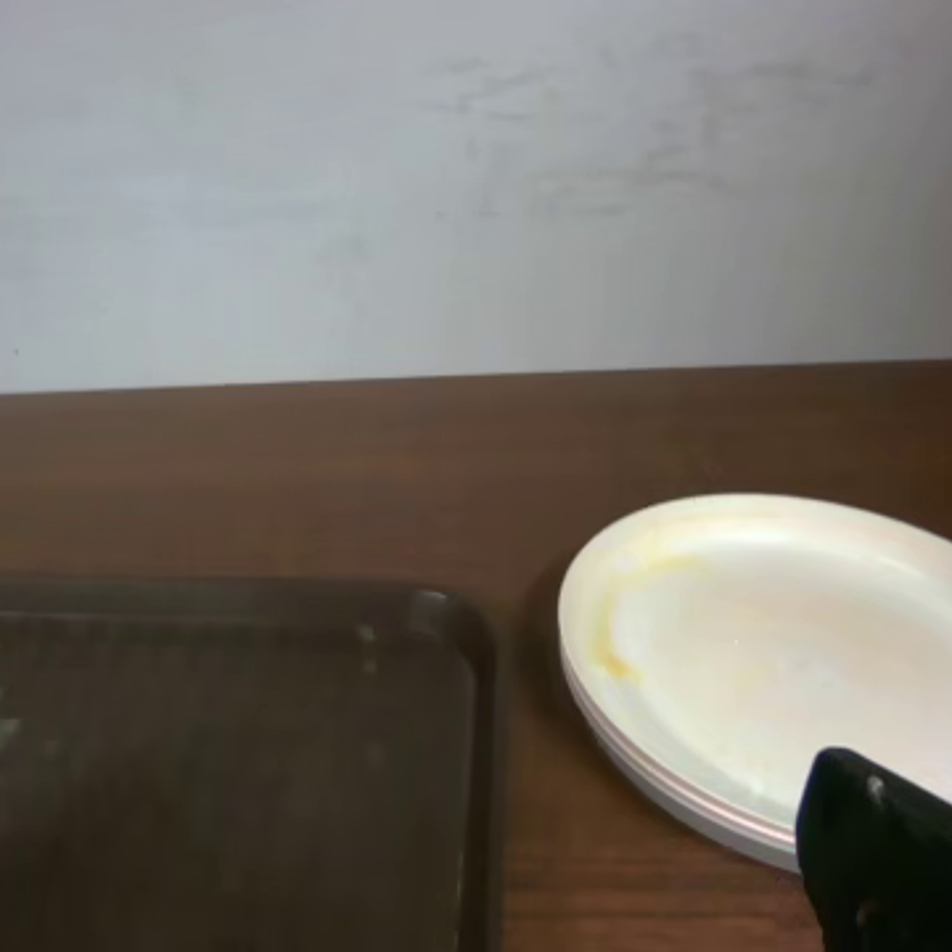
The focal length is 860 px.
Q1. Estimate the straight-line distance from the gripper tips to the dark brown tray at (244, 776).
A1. 23.7 centimeters

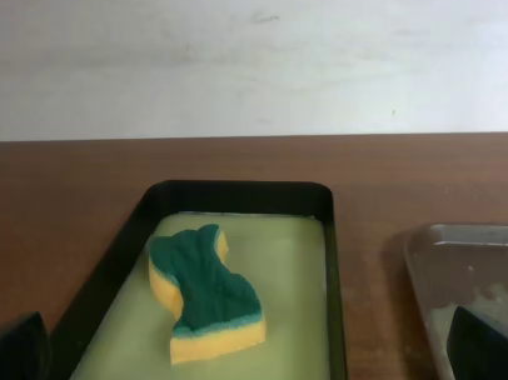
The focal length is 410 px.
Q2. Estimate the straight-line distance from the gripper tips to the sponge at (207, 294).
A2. 20.7 centimeters

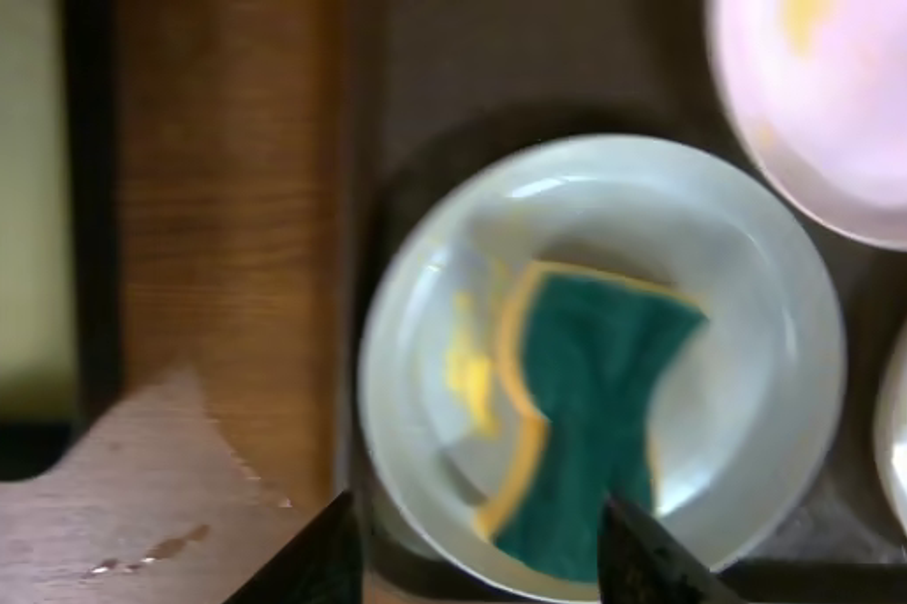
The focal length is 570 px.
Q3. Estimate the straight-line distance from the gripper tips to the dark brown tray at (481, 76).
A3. 17.8 centimeters

